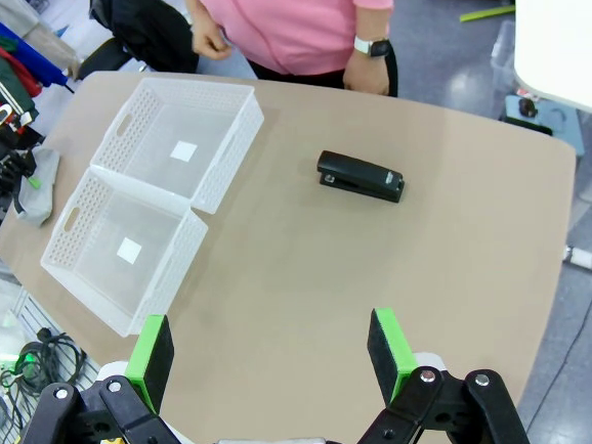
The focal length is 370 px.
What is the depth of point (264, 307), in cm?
49.9
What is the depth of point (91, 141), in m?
0.824
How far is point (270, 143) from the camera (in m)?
0.603
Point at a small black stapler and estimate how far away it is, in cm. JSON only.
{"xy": [344, 172], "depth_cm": 47.5}
